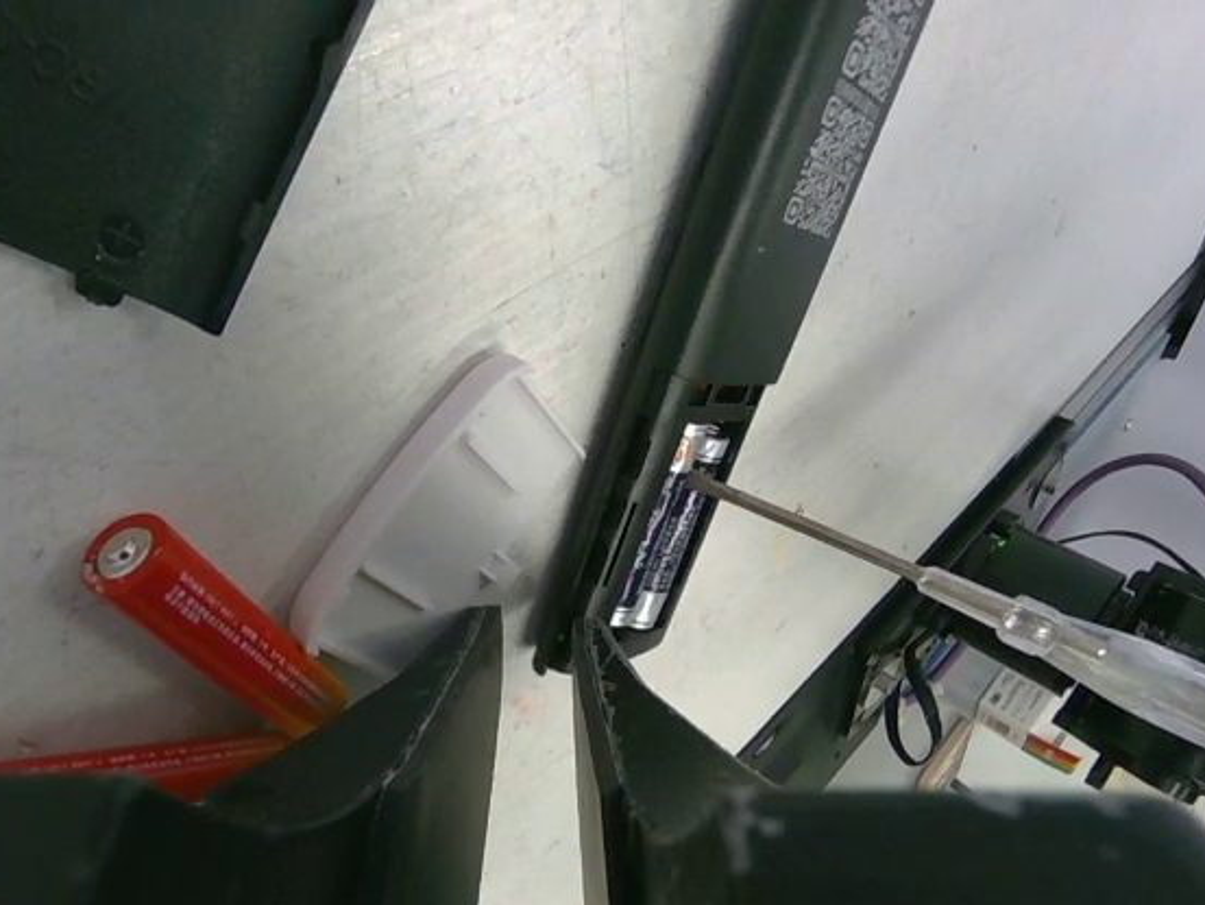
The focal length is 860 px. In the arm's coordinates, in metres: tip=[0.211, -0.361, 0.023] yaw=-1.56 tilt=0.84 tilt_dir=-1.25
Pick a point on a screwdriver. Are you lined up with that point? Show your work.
Screwdriver: pixel (1160, 685)
Going straight down, the gripper lands at: (504, 611)
Gap right in the picture ~ 0.056 m
Gap up in the picture ~ 0.004 m
Picture right, in the arm's axes = (cos(yaw), sin(yaw)) = (cos(-1.56), sin(-1.56)) = (0.011, -1.000)
Picture up, in the arm's axes = (-sin(yaw), cos(yaw)) = (1.000, 0.011)
Move = gap right * picture right + gap up * picture up = 0.056 * (0.011, -1.000) + 0.004 * (1.000, 0.011) = (0.005, -0.056) m
New position = tip + move = (0.211, -0.361) + (0.005, -0.056) = (0.216, -0.417) m
Length of the move = sqrt(0.005**2 + (-0.056)**2) = 0.056 m
Lined up (within 0.02 m)? 0.056 >= 0.02, so no
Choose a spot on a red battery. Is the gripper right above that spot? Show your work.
Red battery: pixel (142, 568)
Going straight down, the gripper lands at: (504, 611)
Gap right in the picture ~ -0.055 m
Gap up in the picture ~ 0.048 m
Picture right, in the arm's axes = (cos(yaw), sin(yaw)) = (cos(-1.56), sin(-1.56)) = (0.011, -1.000)
Picture up, in the arm's axes = (-sin(yaw), cos(yaw)) = (1.000, 0.011)
Move = gap right * picture right + gap up * picture up = -0.055 * (0.011, -1.000) + 0.048 * (1.000, 0.011) = (0.047, 0.056) m
New position = tip + move = (0.211, -0.361) + (0.047, 0.056) = (0.258, -0.305) m
Length of the move = sqrt(0.047**2 + 0.056**2) = 0.073 m
Lined up (within 0.02 m)? 0.073 >= 0.02, so no
